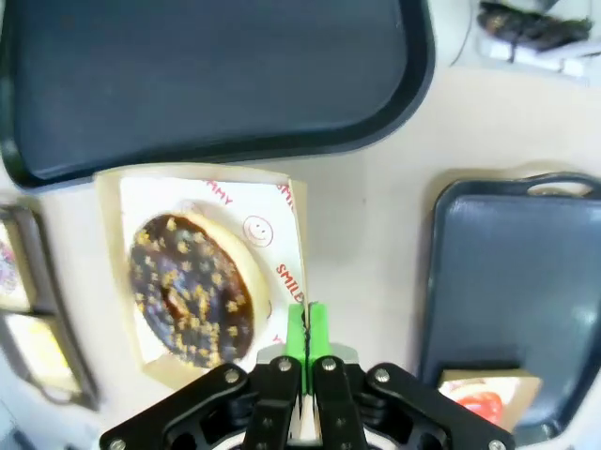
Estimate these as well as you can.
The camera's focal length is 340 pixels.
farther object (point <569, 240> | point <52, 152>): point <52, 152>
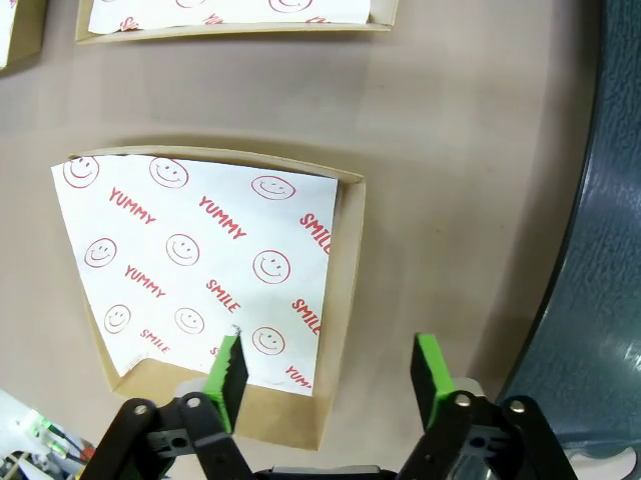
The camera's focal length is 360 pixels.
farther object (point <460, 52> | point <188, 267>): point <188, 267>
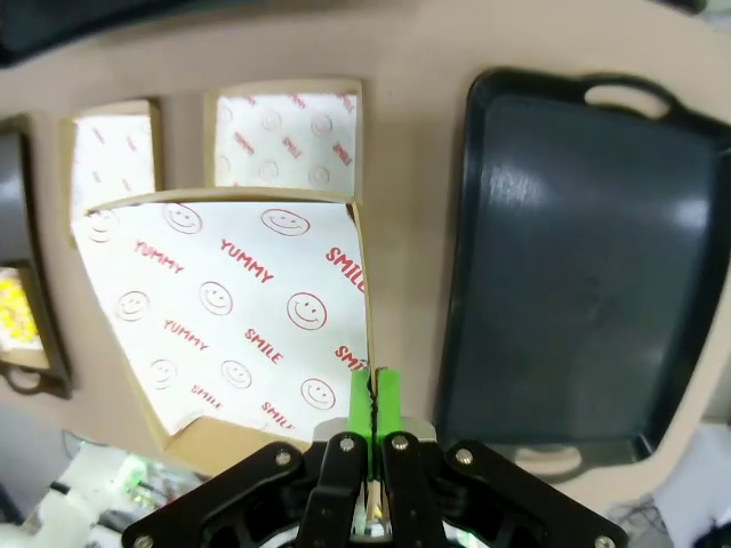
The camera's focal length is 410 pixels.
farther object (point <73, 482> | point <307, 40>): point <73, 482>
